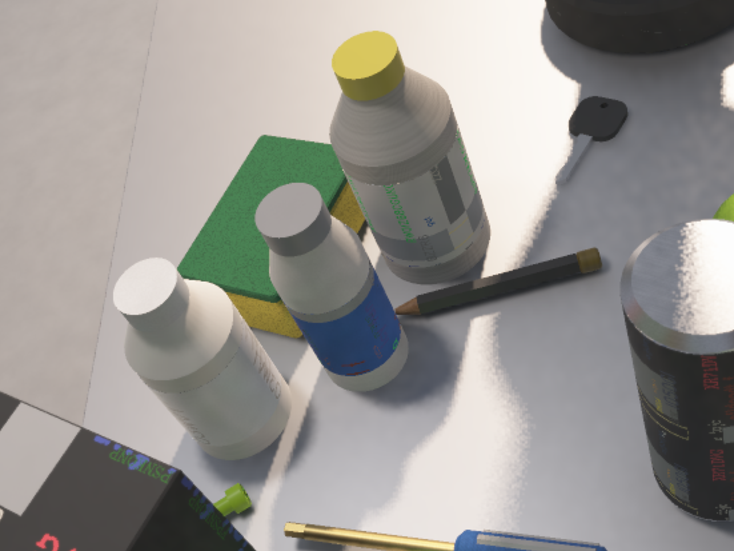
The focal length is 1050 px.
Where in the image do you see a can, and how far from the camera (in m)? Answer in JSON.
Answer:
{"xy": [713, 363], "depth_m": 0.332}

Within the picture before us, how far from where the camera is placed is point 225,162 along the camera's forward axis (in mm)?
646

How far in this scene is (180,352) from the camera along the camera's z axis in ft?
1.479

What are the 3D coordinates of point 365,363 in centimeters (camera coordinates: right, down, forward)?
(-0.1, 4.2, 49.6)

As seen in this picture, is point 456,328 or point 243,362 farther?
point 456,328

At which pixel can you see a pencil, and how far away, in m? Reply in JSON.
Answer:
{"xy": [502, 283], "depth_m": 0.517}

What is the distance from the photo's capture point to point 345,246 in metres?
0.454

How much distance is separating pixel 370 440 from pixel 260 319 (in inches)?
3.66

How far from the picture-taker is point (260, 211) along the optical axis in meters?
0.446

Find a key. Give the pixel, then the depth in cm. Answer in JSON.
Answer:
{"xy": [592, 127], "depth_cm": 56.9}

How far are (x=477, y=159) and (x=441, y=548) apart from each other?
0.232 m

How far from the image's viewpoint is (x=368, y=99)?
0.461m

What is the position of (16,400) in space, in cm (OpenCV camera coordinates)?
(-11.9, 4.3, 35.3)

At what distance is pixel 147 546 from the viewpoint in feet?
1.023

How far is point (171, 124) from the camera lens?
0.684 meters

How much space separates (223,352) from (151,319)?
37 mm

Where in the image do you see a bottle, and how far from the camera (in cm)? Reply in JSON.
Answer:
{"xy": [406, 163], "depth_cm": 47.3}

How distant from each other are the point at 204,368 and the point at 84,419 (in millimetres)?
134

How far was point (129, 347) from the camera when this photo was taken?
46.2 centimetres
